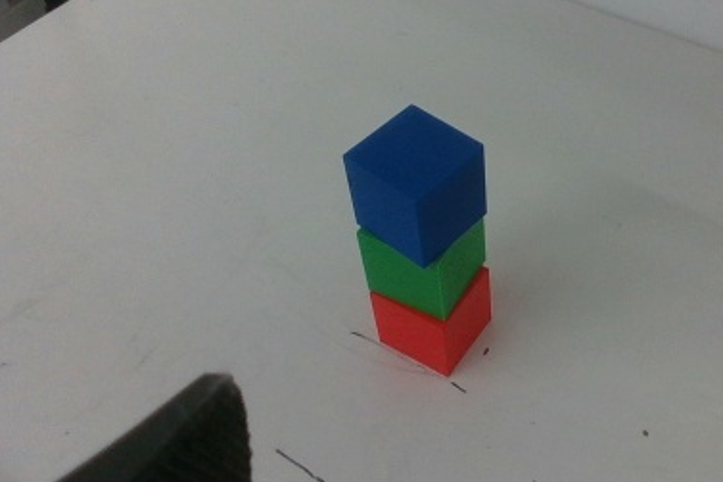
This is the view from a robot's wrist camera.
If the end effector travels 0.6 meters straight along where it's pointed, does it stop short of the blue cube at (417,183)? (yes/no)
no
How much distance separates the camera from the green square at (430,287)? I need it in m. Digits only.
0.459
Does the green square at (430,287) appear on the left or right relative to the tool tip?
left
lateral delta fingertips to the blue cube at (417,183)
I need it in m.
0.031 left
